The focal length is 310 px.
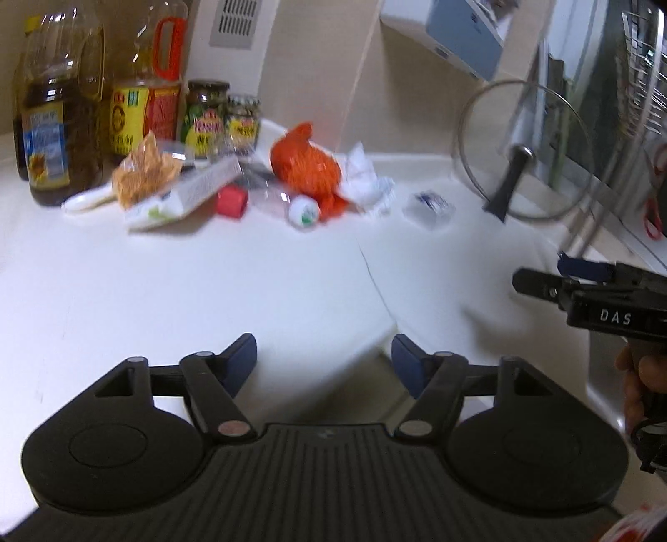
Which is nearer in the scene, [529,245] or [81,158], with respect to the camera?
[81,158]

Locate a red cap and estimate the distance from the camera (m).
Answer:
(231,200), 0.314 m

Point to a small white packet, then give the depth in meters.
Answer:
[430,207], 0.431 meters

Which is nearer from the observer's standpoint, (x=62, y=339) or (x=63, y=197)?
(x=62, y=339)

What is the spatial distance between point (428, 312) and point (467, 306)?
0.062 m

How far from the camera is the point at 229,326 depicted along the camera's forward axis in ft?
0.734

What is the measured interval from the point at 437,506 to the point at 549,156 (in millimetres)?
833

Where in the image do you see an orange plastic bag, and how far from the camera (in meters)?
(302, 165), 0.338 meters

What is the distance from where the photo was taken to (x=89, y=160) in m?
0.277

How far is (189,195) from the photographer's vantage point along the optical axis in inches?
10.24

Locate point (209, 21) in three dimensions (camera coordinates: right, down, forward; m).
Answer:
(-0.181, -0.378, 0.351)

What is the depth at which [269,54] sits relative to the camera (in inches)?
17.66

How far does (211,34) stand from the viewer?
0.369m

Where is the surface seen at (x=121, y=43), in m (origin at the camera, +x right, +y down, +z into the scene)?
(-0.276, -0.297, 0.270)

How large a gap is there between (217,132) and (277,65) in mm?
158

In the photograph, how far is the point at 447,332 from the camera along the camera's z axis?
28.0cm

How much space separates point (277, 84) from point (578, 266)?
49.4 centimetres

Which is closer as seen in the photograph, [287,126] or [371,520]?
[371,520]

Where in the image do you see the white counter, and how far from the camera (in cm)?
(250, 284), 26.5 cm

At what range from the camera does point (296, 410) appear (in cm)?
19.0

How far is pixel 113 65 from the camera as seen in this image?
288 mm

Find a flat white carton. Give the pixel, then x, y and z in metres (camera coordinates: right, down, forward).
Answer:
[188,194], at (-0.124, -0.063, 0.258)

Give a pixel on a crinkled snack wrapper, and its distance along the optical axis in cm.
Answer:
[144,171], 26.6 cm
